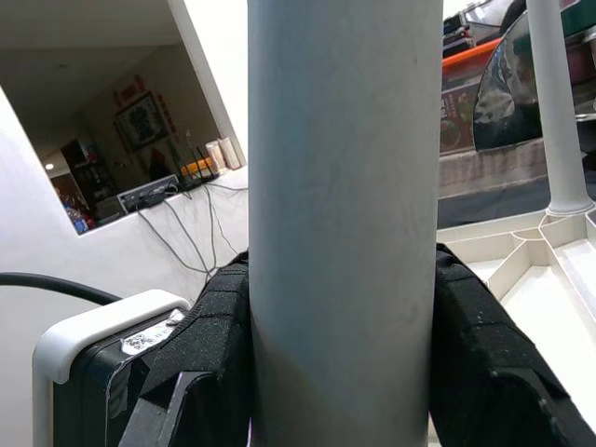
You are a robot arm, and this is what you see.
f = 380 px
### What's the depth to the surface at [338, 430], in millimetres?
About 65 mm from the camera.

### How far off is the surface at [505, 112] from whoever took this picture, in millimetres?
Roughly 1075 mm from the viewpoint.

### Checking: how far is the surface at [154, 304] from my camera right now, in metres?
0.129 m, roughly.

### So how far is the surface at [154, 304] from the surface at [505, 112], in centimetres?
Best guess: 119.0 cm.

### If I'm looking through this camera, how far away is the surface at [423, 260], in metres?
0.066 m, roughly.

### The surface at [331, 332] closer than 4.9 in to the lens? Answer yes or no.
Yes.

